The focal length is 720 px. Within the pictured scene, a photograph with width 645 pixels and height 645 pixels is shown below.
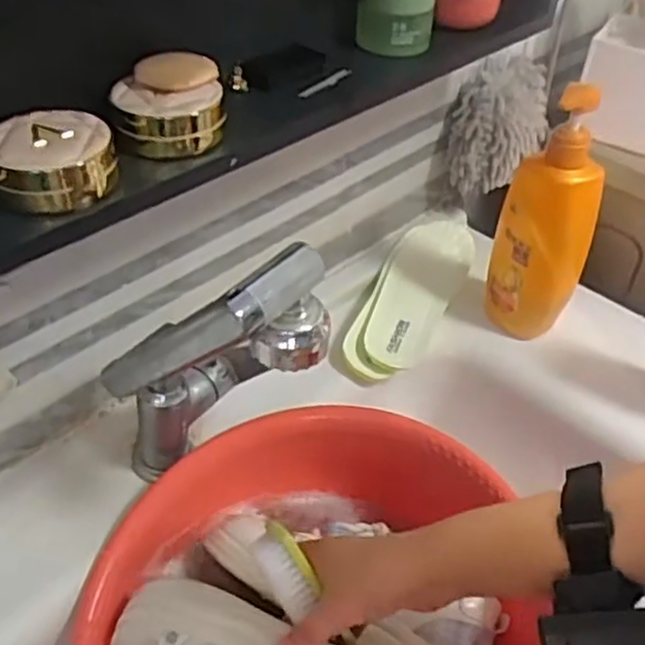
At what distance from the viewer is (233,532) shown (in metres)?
0.602

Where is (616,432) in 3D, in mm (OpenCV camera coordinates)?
(303, 114, 727)

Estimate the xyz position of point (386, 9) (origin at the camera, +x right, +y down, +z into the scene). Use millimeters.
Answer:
(51, -247, 589)

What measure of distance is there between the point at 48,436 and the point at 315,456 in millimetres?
233

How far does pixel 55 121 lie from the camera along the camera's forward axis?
439 mm

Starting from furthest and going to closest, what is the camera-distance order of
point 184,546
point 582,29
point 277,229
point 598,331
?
point 582,29, point 598,331, point 277,229, point 184,546

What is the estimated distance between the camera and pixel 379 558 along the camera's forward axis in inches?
16.88

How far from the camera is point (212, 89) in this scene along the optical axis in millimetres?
485

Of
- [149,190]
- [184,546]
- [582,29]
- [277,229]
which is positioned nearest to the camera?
[149,190]

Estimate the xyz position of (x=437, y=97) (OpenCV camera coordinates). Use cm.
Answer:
(13.0, -25.2, 82.7)

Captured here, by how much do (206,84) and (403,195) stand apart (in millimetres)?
415

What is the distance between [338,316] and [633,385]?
32.0 centimetres

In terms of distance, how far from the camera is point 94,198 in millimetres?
435

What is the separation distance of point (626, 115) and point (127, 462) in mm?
655

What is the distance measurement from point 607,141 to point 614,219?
0.294 feet

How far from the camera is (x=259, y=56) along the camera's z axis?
0.567 m

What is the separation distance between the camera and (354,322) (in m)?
0.775

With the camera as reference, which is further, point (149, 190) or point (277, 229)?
point (277, 229)

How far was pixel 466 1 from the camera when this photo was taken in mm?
633

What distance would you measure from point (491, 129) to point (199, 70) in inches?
16.97

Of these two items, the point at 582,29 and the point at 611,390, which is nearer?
the point at 611,390

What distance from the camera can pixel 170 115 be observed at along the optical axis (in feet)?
1.519

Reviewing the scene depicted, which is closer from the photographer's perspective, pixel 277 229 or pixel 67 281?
pixel 67 281
